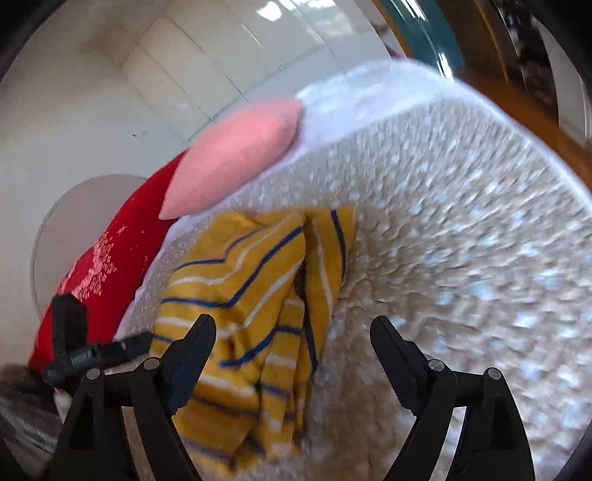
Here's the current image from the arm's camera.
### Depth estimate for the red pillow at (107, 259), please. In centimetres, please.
Approx. 54.1 centimetres

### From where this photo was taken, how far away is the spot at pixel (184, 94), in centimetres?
Approx. 168.5 centimetres

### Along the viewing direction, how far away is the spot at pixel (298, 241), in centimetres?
Approx. 18.6 centimetres

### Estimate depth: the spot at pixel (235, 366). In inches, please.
Approx. 5.7 inches

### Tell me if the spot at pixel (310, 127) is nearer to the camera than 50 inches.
Yes

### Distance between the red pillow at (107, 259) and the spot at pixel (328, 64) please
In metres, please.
Approx. 2.068 metres

